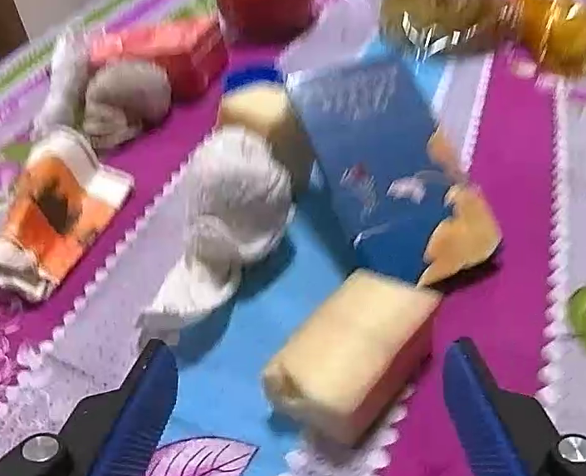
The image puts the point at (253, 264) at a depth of 0.21 metres.
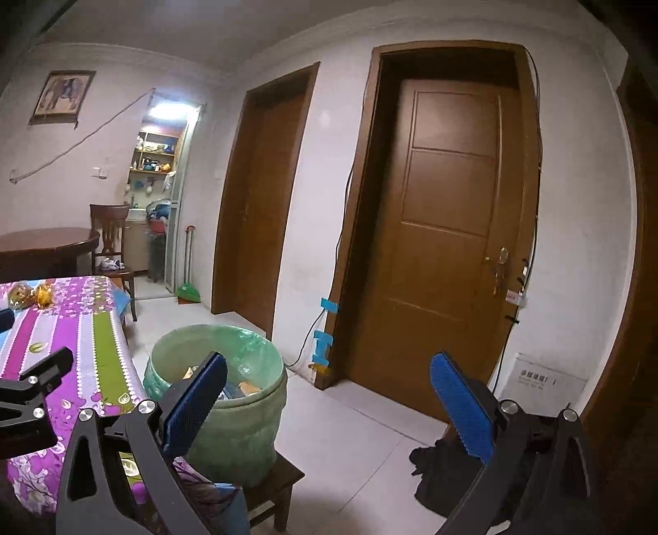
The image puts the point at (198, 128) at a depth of 2.17 metres.
